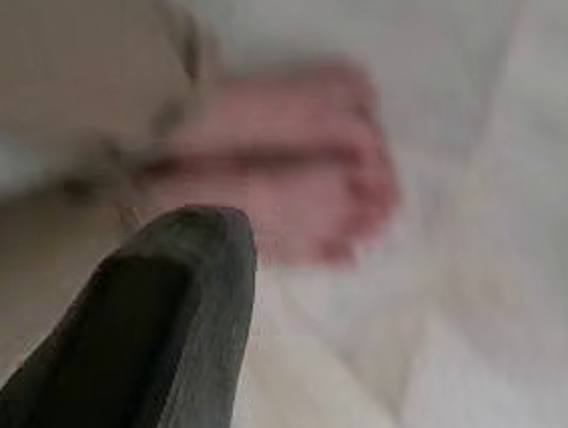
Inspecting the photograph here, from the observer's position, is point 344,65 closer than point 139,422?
No

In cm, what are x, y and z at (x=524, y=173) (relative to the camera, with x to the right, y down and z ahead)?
(19.1, -3.1, 62.7)

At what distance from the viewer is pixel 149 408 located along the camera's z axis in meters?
0.064

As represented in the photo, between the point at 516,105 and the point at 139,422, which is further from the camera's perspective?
the point at 516,105

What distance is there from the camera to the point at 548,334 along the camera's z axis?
2.067 feet

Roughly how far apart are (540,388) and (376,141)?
0.773ft

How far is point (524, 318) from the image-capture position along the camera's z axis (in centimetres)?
63.4

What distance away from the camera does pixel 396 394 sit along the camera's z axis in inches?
26.24

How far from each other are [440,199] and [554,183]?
0.091m

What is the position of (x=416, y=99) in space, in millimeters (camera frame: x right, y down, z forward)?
(107, -92, 646)

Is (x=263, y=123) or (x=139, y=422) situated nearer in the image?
(x=139, y=422)

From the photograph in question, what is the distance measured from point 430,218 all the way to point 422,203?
0.013 m

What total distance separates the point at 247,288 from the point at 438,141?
1.843ft

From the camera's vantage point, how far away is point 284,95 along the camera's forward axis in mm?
615

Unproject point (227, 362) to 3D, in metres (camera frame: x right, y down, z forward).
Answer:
(-0.006, 0.016, 0.088)

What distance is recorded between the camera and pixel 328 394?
681mm

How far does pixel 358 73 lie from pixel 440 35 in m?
0.073

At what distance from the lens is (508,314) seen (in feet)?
2.092

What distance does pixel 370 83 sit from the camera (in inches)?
25.46

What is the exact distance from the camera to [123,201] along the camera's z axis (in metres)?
0.564

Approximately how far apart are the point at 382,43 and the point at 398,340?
0.792ft
